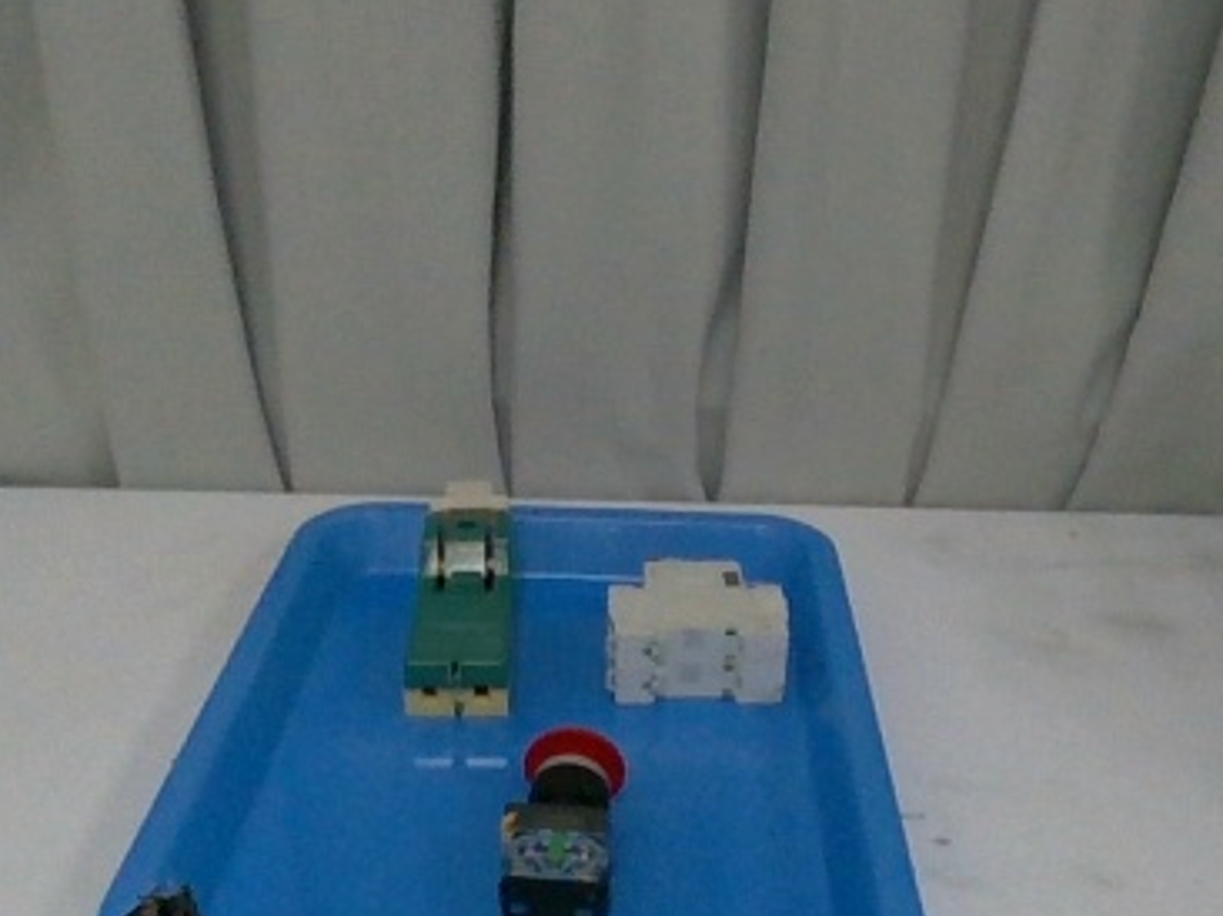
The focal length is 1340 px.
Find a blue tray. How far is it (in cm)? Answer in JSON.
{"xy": [325, 824], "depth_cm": 51.7}
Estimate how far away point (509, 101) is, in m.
0.64
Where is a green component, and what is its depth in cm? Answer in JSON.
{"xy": [459, 650], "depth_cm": 57.3}
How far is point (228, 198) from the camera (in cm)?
65.9
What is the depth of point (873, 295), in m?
0.67
